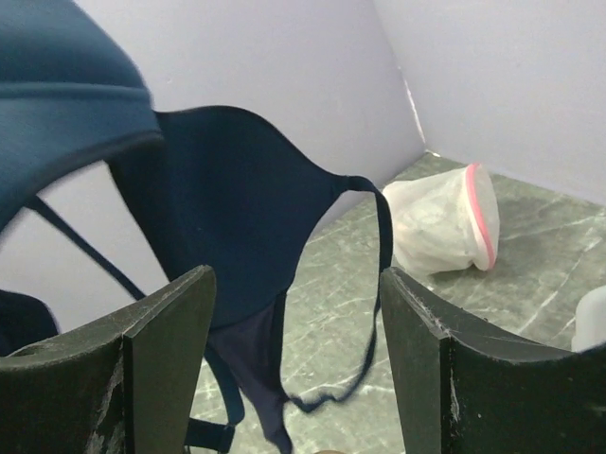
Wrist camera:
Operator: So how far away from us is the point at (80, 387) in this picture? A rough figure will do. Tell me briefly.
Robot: Roughly 66 mm from the viewpoint.
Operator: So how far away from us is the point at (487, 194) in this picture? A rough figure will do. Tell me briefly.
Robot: Roughly 574 mm from the viewpoint.
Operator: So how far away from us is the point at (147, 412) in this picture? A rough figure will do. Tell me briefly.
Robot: Roughly 91 mm from the viewpoint.
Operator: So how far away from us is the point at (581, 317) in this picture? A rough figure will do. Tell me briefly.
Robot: Roughly 375 mm from the viewpoint.
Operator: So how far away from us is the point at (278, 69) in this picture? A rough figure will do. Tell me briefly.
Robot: Roughly 780 mm from the viewpoint.
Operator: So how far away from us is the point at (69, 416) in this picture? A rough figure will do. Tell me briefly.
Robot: Roughly 63 mm from the viewpoint.
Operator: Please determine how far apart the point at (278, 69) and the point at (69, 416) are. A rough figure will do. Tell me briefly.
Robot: 789 mm or so.
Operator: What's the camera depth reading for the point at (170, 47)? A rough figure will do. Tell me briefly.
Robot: About 698 mm.
